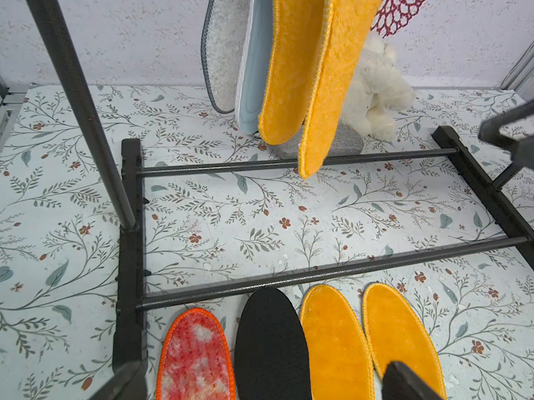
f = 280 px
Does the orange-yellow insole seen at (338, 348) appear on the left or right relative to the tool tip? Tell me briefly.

Right, that's it.

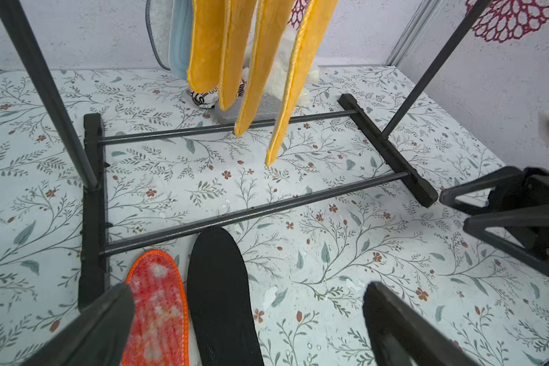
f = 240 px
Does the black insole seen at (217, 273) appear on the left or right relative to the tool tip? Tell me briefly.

Left, that's it.

